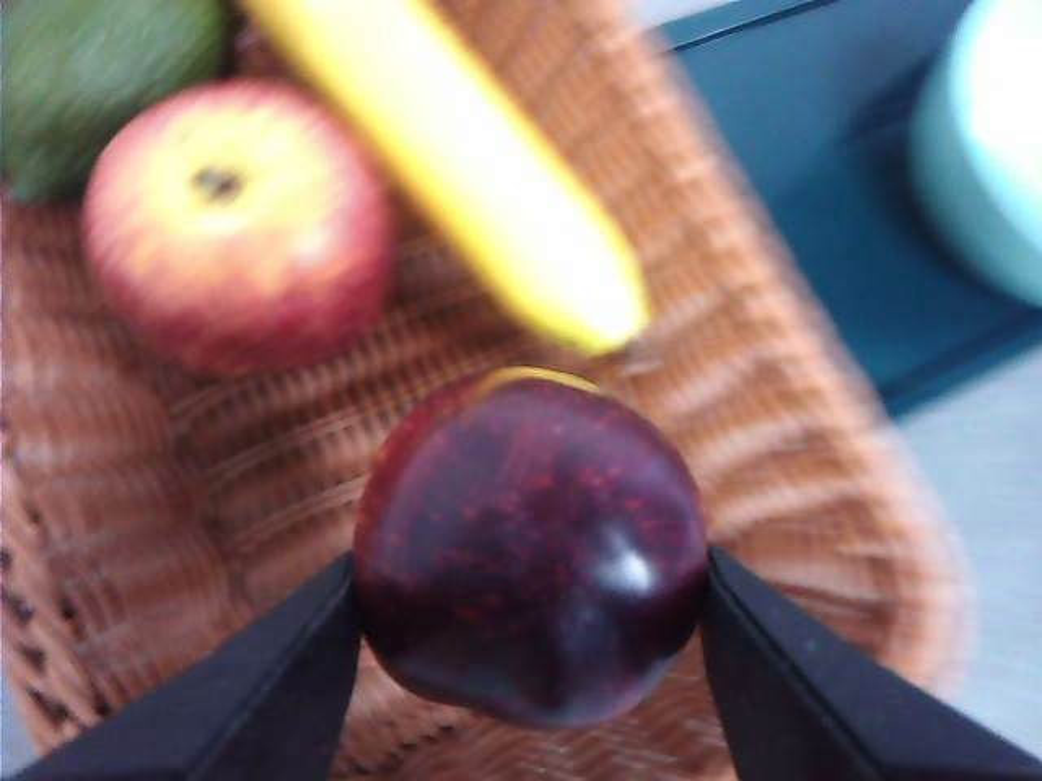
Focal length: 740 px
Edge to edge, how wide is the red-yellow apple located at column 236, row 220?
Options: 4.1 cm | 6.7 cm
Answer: 6.7 cm
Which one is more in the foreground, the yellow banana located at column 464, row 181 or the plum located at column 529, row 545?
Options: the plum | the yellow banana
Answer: the plum
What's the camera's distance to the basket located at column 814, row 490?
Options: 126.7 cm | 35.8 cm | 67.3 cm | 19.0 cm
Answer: 19.0 cm
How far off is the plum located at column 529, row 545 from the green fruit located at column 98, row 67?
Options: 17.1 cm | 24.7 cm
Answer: 17.1 cm
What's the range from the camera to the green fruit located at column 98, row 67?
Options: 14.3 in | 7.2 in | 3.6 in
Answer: 7.2 in
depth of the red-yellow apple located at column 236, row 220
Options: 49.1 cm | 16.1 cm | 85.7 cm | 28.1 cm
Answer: 16.1 cm
